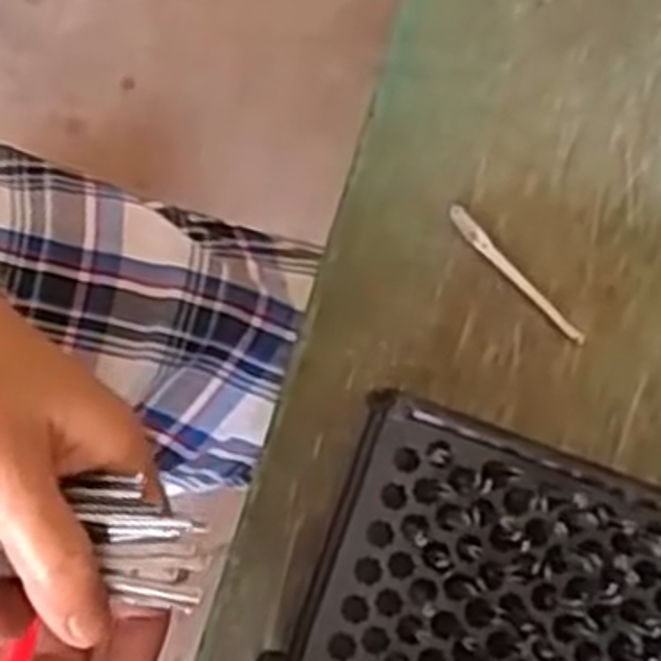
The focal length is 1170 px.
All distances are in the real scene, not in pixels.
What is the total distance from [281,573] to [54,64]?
0.755 meters

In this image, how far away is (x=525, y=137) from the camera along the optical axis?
447 mm

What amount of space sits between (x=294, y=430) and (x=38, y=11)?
0.765 metres

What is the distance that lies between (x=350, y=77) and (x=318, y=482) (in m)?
0.731

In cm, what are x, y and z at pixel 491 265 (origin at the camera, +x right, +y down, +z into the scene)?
(5.9, -2.4, 43.8)

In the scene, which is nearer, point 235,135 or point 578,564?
point 578,564

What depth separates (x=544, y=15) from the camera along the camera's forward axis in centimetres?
45.5

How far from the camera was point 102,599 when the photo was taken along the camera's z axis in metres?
0.338

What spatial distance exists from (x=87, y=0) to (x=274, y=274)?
2.143 ft

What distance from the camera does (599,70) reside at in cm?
45.2

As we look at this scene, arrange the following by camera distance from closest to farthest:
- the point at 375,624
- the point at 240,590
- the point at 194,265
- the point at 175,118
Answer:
the point at 375,624, the point at 240,590, the point at 194,265, the point at 175,118

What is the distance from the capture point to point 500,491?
0.361m

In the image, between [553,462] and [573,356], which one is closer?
[553,462]

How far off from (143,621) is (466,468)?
10.8 centimetres

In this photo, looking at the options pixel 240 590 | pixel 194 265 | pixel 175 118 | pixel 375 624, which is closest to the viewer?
pixel 375 624

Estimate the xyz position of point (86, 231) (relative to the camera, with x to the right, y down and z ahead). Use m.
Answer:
(-0.104, -0.042, 0.492)

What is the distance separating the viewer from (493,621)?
361 millimetres

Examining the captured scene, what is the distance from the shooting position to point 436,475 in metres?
0.364

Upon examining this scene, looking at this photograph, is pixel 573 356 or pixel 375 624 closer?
pixel 375 624

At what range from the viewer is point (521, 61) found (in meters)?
0.453

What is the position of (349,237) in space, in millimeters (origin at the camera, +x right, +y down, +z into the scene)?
(7, -35, 435)

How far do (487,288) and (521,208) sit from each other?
34 mm

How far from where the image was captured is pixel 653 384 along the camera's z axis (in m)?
0.439
